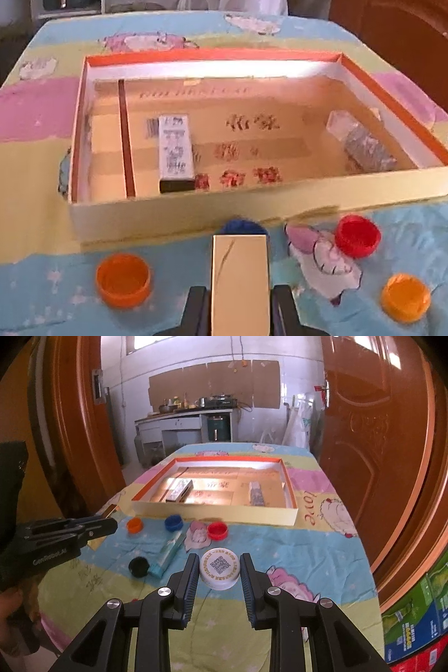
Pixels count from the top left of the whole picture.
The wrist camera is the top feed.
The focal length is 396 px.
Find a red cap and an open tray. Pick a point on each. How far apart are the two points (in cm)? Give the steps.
Red cap: pixel (359, 236), depth ~ 25.8 cm
Open tray: pixel (265, 206), depth ~ 25.4 cm
Gap in the image plane ~ 6.7 cm
Depth gap = 25.8 - 25.4 = 0.4 cm
Total distance = sqrt(gap in the image plane**2 + depth gap**2) = sqrt(6.7**2 + 0.4**2) = 6.7 cm
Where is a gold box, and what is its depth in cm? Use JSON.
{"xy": [240, 313], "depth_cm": 11.1}
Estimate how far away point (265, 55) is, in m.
0.428
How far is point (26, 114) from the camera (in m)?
0.332
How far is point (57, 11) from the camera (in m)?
1.502
